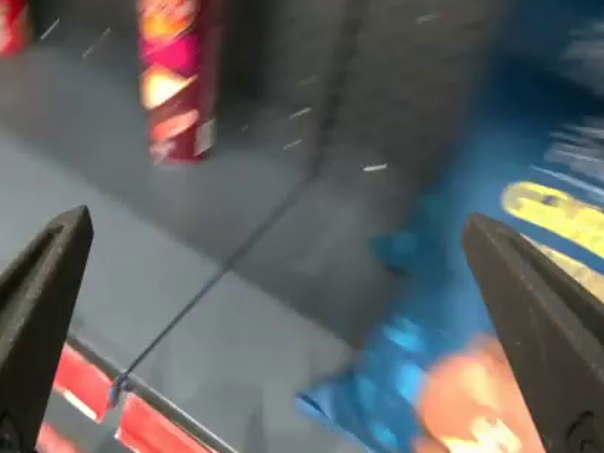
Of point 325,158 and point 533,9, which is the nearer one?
point 533,9

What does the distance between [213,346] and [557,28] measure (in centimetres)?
30.0

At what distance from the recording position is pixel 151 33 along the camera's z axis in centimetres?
38.9

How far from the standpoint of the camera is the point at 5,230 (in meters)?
0.391

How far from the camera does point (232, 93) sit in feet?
1.670

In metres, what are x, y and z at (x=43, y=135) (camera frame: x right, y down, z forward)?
(-0.270, -0.096, 0.479)

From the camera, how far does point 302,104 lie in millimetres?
476

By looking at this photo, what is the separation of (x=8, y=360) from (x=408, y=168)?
421 millimetres

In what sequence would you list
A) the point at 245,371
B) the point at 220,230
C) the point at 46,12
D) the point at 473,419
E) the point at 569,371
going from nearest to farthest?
the point at 569,371 → the point at 473,419 → the point at 245,371 → the point at 220,230 → the point at 46,12

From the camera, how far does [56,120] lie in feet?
1.629

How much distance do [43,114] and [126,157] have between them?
11.7 cm

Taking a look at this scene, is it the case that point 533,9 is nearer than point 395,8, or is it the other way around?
point 533,9

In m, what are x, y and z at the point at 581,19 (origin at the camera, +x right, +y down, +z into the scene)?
(0.154, -0.115, 0.291)

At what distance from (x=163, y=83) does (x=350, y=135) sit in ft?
0.590

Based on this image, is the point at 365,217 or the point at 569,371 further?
the point at 365,217

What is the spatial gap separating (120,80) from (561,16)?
1.486 feet

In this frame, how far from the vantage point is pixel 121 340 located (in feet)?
1.136

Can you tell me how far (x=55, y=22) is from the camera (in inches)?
22.83

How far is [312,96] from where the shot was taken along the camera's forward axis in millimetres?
466

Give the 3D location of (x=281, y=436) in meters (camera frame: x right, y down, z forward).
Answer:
(-0.015, 0.142, 0.325)

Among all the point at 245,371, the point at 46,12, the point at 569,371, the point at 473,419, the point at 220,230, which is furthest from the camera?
the point at 46,12

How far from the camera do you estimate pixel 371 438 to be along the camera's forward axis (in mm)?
314

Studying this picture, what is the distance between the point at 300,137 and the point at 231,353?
241 millimetres
